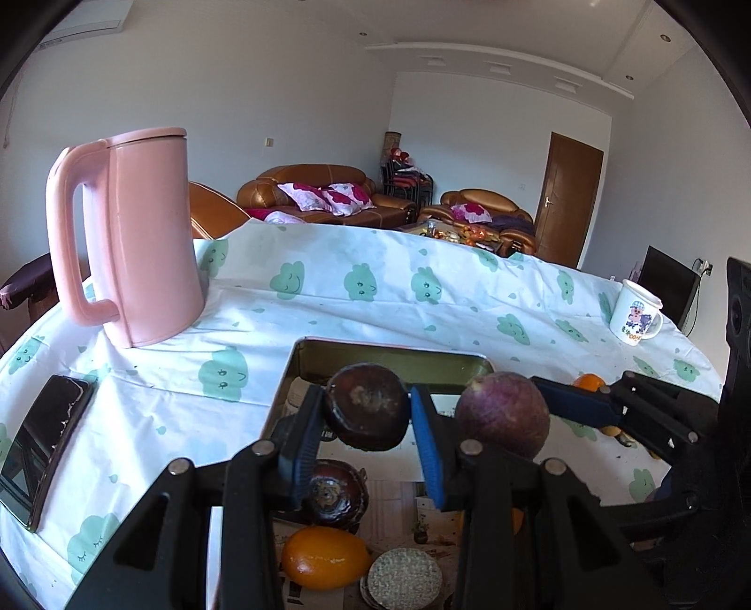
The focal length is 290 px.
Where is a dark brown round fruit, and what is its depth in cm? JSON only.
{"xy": [366, 409], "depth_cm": 10.6}
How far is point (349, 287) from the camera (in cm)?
37.5
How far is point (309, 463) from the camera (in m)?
0.083
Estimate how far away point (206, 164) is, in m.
1.875
